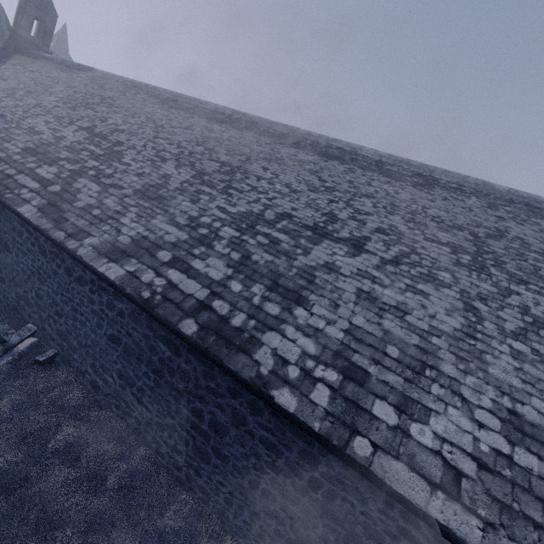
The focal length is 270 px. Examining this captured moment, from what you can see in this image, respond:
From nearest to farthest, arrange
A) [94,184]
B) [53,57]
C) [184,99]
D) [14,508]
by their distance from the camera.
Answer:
[14,508] → [94,184] → [184,99] → [53,57]

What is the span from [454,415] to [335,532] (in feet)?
7.73

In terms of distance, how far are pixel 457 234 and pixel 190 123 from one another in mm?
10683

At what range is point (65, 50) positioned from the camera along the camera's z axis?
43906mm

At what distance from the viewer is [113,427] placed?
550cm

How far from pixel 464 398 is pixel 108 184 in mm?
9559

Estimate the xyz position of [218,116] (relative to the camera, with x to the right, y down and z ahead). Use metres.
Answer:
(-2.40, -6.94, 12.10)

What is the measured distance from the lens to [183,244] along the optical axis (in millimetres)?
6172

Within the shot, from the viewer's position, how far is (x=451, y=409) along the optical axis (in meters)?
3.99

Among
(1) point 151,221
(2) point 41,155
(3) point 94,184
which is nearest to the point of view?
(1) point 151,221

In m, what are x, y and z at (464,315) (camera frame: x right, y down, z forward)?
(3.59, 0.82, 5.07)

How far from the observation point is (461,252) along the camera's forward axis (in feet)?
20.9

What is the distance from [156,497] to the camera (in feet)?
14.7

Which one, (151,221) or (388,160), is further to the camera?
(388,160)

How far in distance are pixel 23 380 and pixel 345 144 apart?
1137 cm

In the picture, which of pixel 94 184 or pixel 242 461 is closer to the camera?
pixel 242 461

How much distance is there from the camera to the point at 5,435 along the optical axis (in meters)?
4.45

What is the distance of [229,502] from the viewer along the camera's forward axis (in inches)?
176

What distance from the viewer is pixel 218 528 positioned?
4.42 meters

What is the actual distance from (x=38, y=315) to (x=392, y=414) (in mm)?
8031

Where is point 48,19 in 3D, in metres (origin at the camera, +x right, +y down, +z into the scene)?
(-15.27, -17.24, 18.61)

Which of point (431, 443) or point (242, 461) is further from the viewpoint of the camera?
point (242, 461)

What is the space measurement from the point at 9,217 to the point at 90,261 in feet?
12.5
